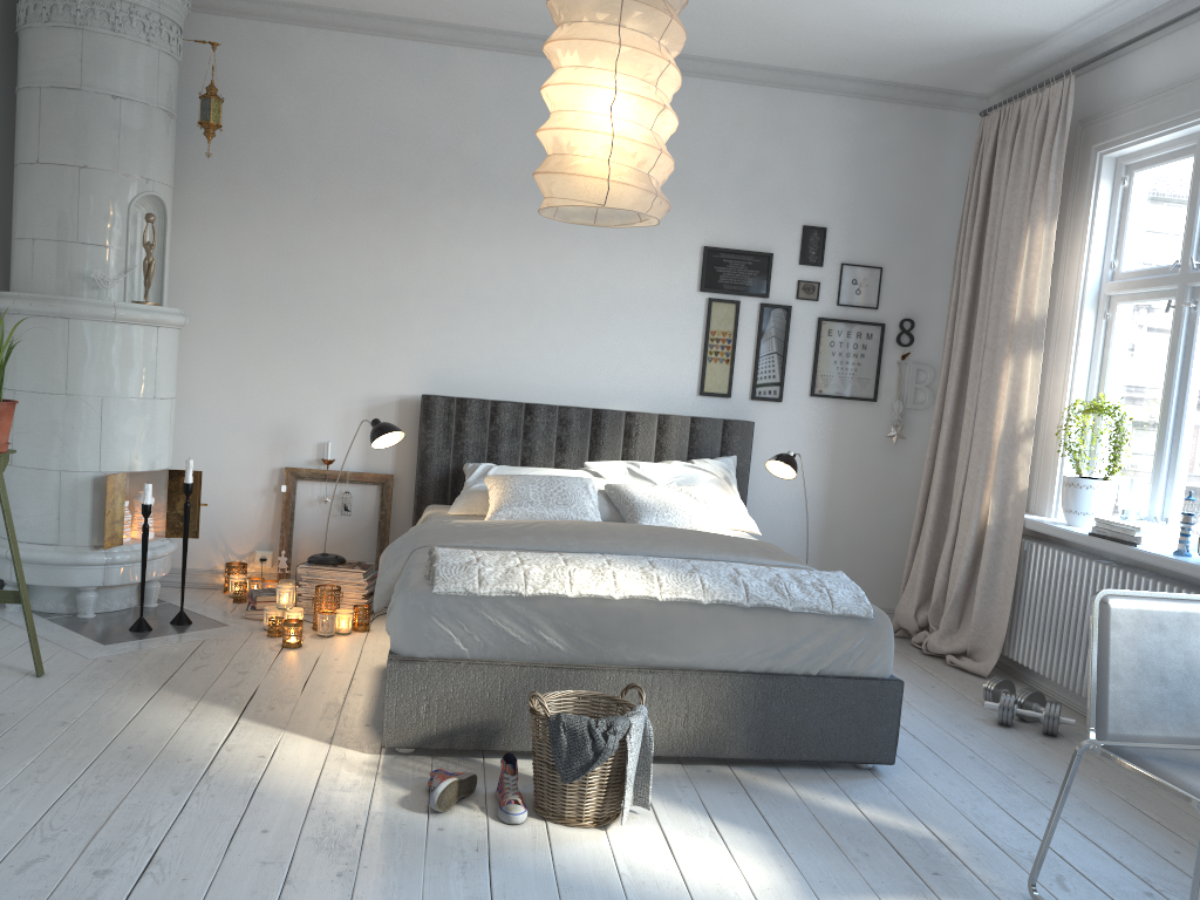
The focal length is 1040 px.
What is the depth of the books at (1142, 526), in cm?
399.3
